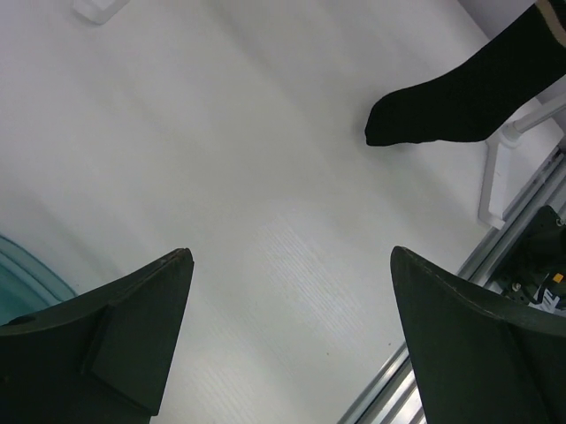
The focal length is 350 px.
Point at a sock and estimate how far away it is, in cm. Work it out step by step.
Location: (461, 106)
Edges: (461, 66), (499, 126)
Size in the image = sqrt((499 - 461)**2 + (126 - 66)**2) = 71 px
Actual size ~ 7.9 cm
Depth = focal length * actual size / size in the image = 350 * 7.9 / 71 = 38.9 cm
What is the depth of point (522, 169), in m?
0.622
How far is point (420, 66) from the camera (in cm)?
60.6
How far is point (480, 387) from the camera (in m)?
0.078
